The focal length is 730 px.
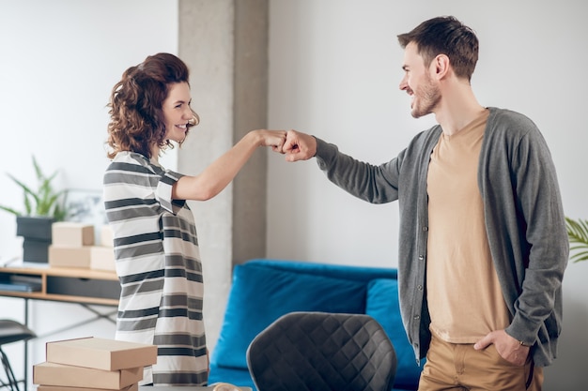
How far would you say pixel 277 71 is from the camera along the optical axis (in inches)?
170

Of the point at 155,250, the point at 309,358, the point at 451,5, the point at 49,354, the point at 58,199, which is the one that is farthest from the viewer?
the point at 58,199

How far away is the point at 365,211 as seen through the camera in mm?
4090

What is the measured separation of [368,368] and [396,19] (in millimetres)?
2163

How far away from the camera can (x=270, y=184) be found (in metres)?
4.35

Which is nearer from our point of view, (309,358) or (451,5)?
(309,358)

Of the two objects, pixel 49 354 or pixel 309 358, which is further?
pixel 309 358

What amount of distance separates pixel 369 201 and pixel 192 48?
1851mm

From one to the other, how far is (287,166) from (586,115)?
64.7 inches

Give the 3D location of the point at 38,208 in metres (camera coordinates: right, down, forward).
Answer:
(-1.64, 0.08, 4.71)

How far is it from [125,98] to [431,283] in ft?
3.58

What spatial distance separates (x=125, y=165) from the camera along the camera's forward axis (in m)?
2.16

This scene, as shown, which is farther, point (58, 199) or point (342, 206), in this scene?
point (58, 199)

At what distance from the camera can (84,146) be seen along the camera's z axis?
484cm

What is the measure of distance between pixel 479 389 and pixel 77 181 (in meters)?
3.42

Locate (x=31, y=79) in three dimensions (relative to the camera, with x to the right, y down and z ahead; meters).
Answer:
(-1.79, -0.79, 4.99)

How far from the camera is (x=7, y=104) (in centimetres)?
505

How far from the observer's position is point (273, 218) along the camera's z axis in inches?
171

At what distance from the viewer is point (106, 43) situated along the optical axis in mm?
4781

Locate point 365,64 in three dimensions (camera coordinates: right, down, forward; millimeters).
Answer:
(400, -732, 4070)

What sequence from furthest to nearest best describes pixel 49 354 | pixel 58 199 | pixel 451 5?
pixel 58 199
pixel 451 5
pixel 49 354

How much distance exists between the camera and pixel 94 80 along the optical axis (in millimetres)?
4812

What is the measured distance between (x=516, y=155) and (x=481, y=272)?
0.35 m
